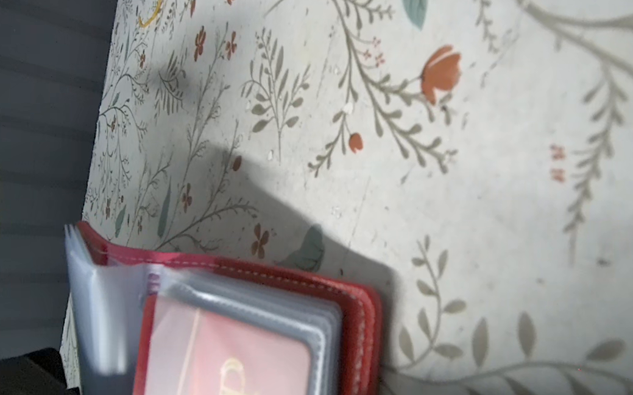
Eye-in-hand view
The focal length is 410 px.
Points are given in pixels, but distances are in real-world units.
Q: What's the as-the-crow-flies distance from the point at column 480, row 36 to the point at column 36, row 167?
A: I get 0.539 m.
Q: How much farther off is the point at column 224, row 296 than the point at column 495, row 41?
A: The gap is 0.031 m.
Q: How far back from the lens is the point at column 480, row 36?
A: I'd say 0.084 m.
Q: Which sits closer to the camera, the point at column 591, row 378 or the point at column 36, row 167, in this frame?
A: Going with the point at column 591, row 378.
